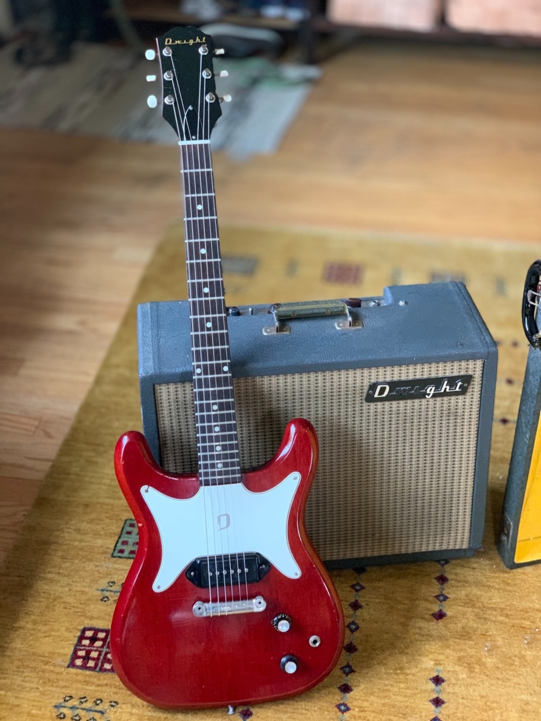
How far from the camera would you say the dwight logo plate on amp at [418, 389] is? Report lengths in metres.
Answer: Roughly 1.943 metres.
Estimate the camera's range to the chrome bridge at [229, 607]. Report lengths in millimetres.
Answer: Roughly 1866 millimetres.
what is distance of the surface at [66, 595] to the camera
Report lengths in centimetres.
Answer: Roughly 208.4 centimetres.
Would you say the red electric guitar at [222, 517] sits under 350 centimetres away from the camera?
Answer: Yes.
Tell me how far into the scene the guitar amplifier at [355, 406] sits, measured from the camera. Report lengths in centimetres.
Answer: Roughly 195.1 centimetres.
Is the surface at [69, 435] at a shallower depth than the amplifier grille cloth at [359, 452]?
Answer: No.
